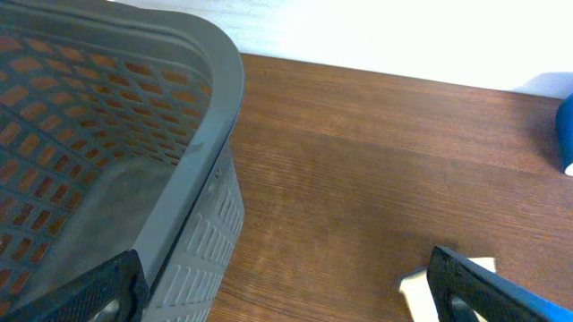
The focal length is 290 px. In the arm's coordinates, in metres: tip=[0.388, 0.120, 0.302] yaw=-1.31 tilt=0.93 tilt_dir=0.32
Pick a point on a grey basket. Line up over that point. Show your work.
Grey basket: pixel (122, 76)
Where the gripper would land: (303, 299)
Offset right in the image ~ -0.159 m
Offset up in the image ~ 0.176 m
Image right, in the arm's axes = (cos(yaw), sin(yaw)) = (cos(-1.31), sin(-1.31)) = (0.258, -0.966)
Image up, in the arm's axes = (-sin(yaw), cos(yaw)) = (0.966, 0.258)
Move = offset right * image right + offset up * image up = -0.159 * (0.258, -0.966) + 0.176 * (0.966, 0.258) = (0.129, 0.199) m
Goal = tip + move = (0.388, 0.120) + (0.129, 0.199) = (0.517, 0.319) m
Distance to move = sqrt(0.129**2 + 0.199**2) = 0.237 m
Lined up before the move (within 0.02 m)? 0.237 >= 0.02, so no
